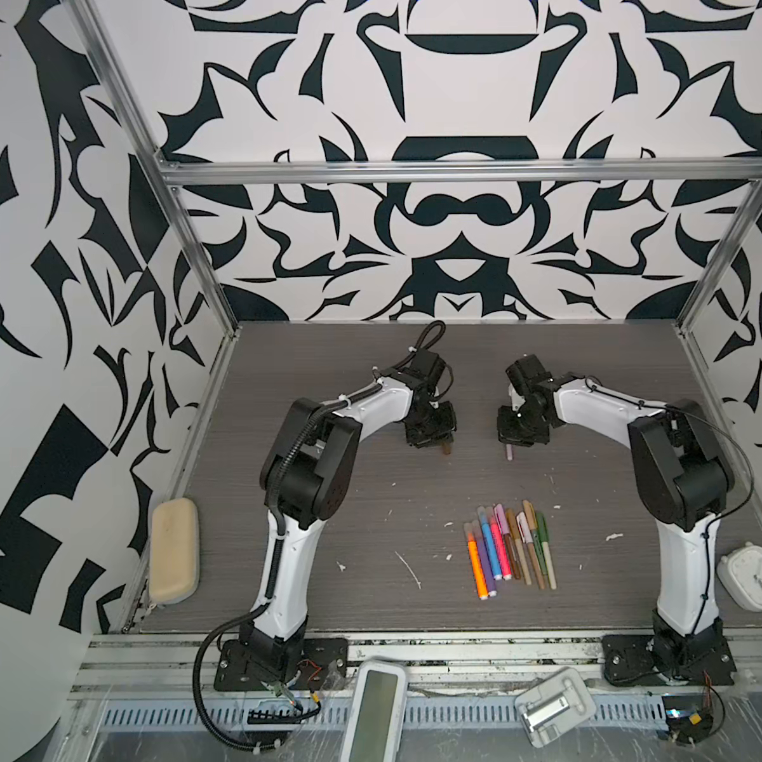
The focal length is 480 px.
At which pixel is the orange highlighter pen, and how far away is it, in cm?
(476, 566), 83.9 cm
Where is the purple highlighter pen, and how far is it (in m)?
(486, 566), 0.840 m
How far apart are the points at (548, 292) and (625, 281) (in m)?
0.19
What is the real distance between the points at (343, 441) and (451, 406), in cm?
38.7
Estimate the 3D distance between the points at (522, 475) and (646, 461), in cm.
42.4
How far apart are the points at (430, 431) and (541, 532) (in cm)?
27.4
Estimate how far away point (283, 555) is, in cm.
59.8
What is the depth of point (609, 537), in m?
0.88
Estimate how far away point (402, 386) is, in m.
0.74
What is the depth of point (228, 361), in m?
1.19
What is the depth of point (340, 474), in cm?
58.4
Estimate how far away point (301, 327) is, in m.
1.28
